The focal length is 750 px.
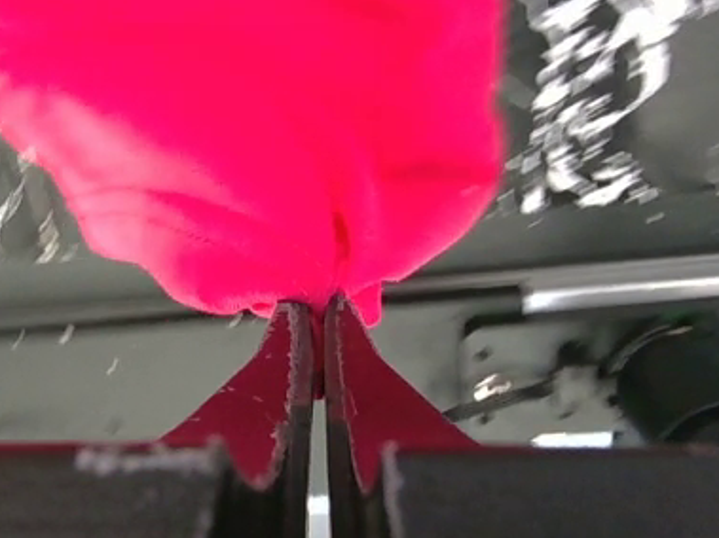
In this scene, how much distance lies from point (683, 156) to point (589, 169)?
0.04 m

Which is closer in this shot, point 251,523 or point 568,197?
point 251,523

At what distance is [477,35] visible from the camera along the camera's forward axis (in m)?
0.29

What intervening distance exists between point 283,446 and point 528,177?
269 millimetres

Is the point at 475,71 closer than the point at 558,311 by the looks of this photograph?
Yes

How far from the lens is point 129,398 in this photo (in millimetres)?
383

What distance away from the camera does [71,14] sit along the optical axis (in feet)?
0.86

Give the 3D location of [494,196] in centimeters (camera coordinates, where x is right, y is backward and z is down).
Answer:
(6.0, -33.3, -3.3)

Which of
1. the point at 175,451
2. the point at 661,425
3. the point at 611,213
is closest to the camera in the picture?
the point at 175,451

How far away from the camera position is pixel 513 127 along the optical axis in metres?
0.32

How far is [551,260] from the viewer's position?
0.36 m

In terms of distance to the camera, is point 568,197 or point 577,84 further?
point 568,197

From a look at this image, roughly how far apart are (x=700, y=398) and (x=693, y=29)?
15.1 centimetres

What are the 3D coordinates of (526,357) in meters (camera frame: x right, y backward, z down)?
(0.080, -0.364, 0.042)

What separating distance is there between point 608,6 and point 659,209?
0.10 metres

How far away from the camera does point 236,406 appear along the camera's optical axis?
93 mm

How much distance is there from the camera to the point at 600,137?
1.050 ft

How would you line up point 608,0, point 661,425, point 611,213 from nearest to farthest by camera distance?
point 608,0 → point 661,425 → point 611,213

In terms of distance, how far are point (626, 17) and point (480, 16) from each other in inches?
2.40

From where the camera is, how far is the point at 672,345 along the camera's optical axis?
0.35 metres

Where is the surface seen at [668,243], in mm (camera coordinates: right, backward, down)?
(145, -355, -12)

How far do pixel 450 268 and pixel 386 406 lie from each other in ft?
0.88

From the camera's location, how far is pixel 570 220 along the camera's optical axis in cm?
34.5
